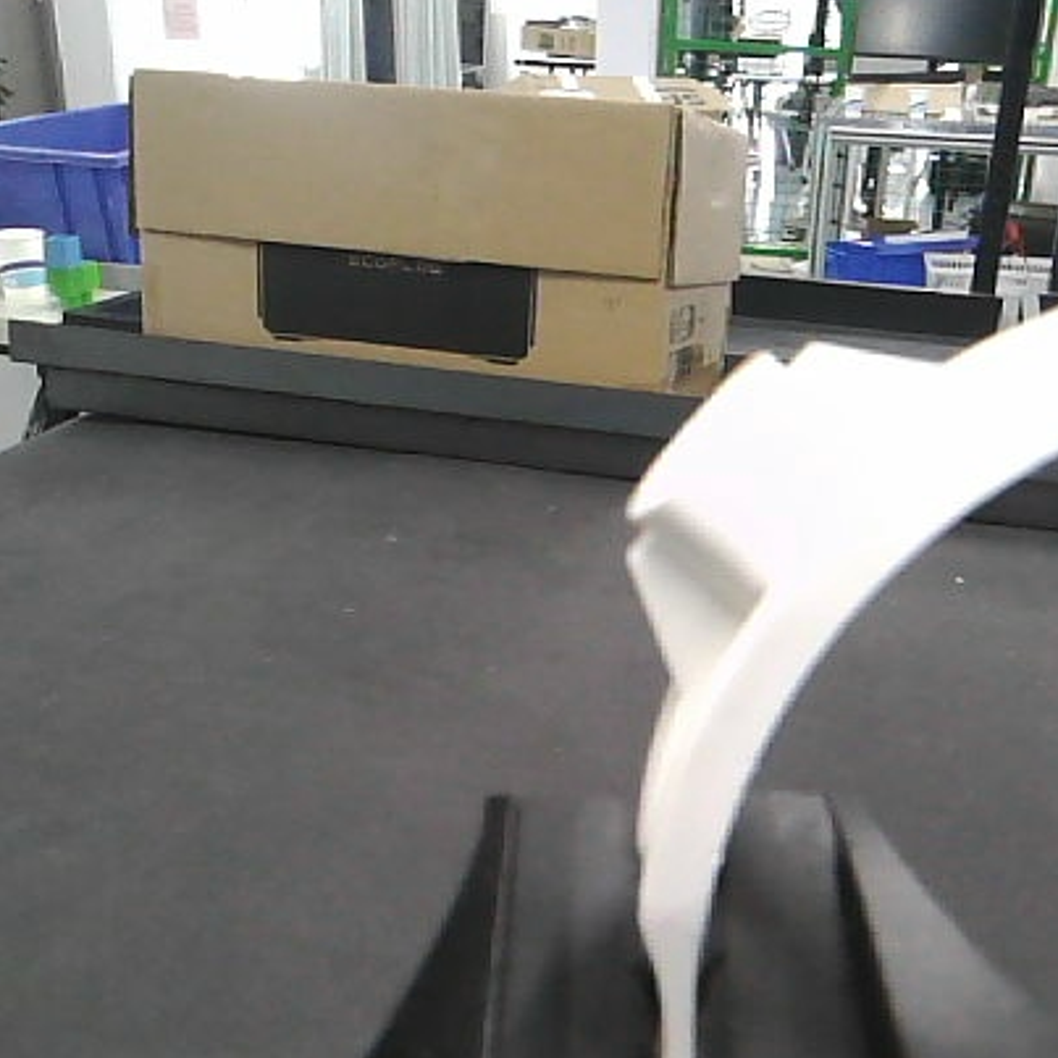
Sliding the box located at (531,237) over to the white curved PVC pipe located at (830,463) would move it in the image in this vertical direction: down.
Measured against the blue bin located at (48,171), the box located at (531,237) falls to the right in the image.
Horizontal move in the image needed to bring the box located at (531,237) to the white curved PVC pipe located at (830,463): right.
Pushing the white curved PVC pipe located at (830,463) to the blue bin located at (48,171) moves it, in depth from the camera, farther
the depth move for the blue bin located at (48,171) to reach the box located at (531,237), relative to the camera, is closer
The answer for where the white curved PVC pipe located at (830,463) is vertically in the image relative to the blue bin located at (48,171) is down.
